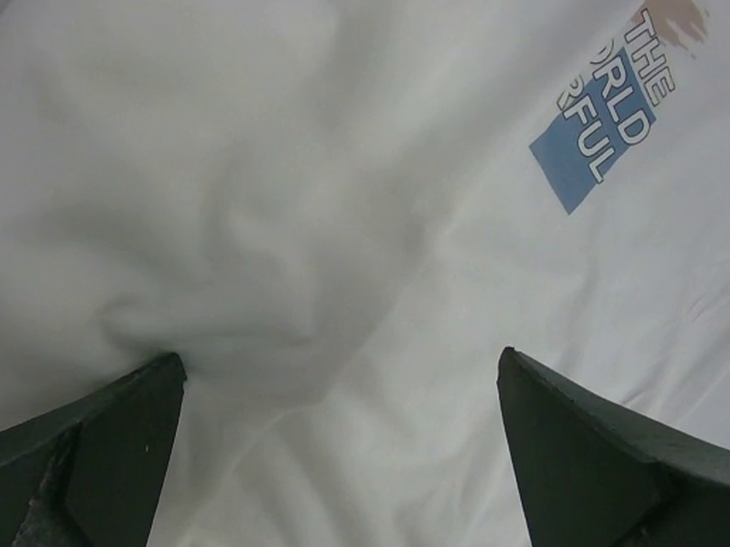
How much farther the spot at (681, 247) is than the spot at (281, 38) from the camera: 95 millimeters.
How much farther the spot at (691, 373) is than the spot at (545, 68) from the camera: 81 millimeters.
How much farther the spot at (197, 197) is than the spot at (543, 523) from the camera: 24 millimeters.
